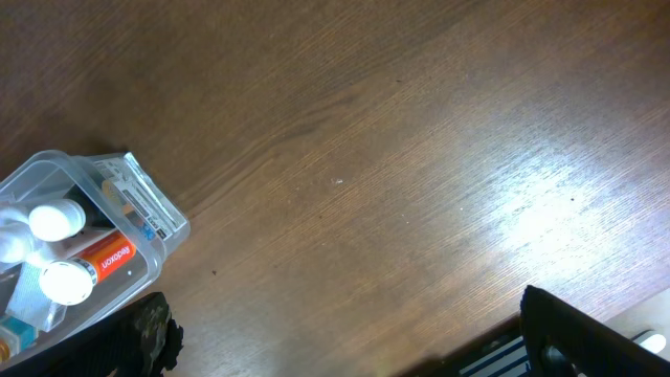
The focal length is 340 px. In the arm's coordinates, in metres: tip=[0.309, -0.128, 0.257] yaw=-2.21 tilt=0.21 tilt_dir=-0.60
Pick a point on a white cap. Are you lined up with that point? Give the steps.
White cap: at (57, 219)
Where the gripper would land: (336, 165)
Gap right in the image ≈ -0.209 m
Gap up in the image ≈ -0.024 m
Image right, in the arm's axes = (cos(yaw), sin(yaw)) = (cos(-2.21), sin(-2.21)) = (-0.597, -0.803)
Image up, in the arm's axes = (-sin(yaw), cos(yaw)) = (0.803, -0.597)
Move = gap right × image right + gap up × image up = -0.209 × (-0.597, -0.803) + (-0.024) × (0.803, -0.597) = (0.106, 0.182) m
Goal = tip + move = (0.309, -0.128) + (0.106, 0.182) = (0.415, 0.054) m
Length of the move = √(0.106² + 0.182²) = 0.211 m
Lined up (within 0.02 m)? 0.211 ≥ 0.02, so no
